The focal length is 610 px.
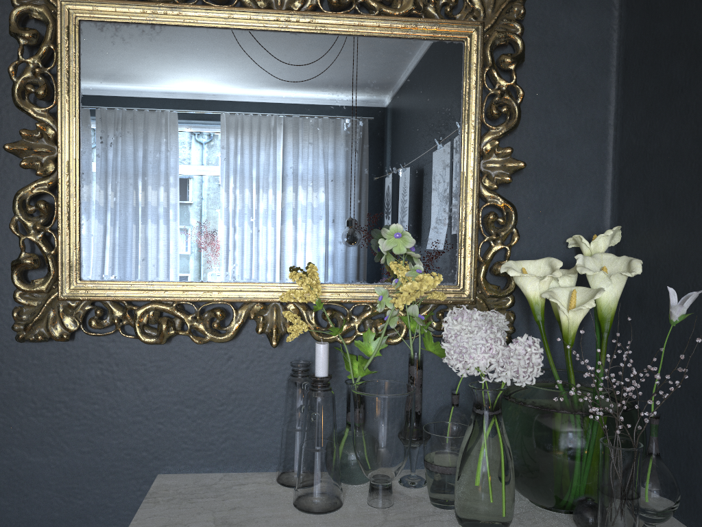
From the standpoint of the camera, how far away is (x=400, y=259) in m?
1.31

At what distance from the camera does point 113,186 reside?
124 centimetres

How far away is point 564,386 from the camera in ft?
4.24

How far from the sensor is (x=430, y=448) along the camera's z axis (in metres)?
1.14

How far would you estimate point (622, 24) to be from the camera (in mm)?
1341

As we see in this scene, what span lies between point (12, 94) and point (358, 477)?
102cm

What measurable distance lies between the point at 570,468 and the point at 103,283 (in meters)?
0.96

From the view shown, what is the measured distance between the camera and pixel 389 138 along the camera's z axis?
1289mm

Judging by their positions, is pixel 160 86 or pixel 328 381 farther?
pixel 160 86

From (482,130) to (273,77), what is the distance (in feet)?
1.52

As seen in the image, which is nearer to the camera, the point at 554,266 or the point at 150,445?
the point at 554,266

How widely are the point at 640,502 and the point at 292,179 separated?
87cm

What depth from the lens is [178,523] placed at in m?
1.07

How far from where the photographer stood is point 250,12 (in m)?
1.23

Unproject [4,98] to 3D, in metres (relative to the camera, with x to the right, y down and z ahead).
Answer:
(-0.70, -0.35, 1.23)

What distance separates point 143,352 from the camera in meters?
1.28

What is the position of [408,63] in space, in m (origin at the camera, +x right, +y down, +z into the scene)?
(0.12, -0.44, 1.29)

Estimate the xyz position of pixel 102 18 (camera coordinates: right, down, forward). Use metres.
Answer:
(-0.50, -0.51, 1.21)

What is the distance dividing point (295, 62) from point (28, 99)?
533mm

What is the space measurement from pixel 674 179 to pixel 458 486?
0.70m

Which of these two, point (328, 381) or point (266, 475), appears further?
point (266, 475)
